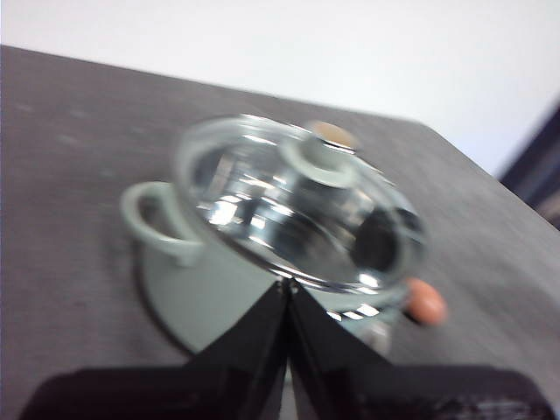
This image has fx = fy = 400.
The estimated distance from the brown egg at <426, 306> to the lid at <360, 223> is 5.4 inches.
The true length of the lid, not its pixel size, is 9.2 inches.
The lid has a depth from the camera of 17.1 inches.
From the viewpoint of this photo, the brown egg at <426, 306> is 18.6 inches away.
